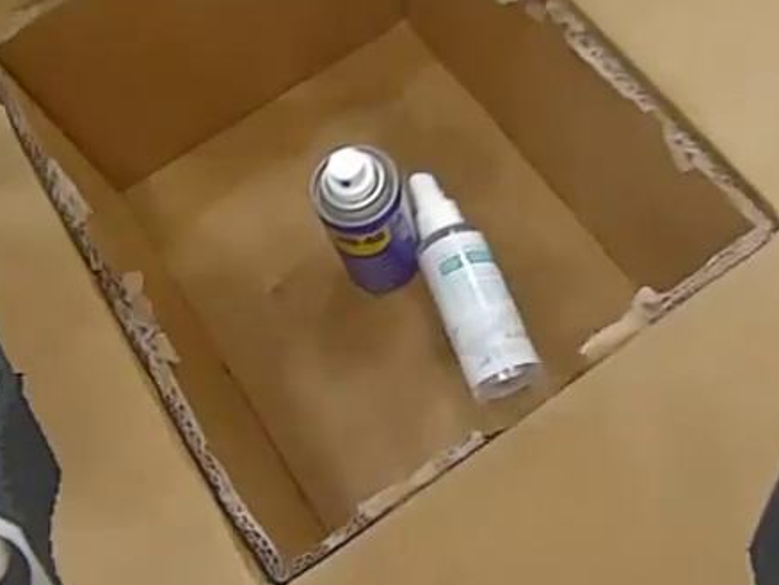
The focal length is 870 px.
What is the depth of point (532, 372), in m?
0.451
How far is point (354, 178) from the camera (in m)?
0.407
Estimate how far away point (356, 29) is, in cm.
56.5
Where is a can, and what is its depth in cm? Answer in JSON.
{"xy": [360, 219], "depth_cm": 41.3}
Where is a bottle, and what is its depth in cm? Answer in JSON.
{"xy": [470, 290], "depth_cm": 45.5}
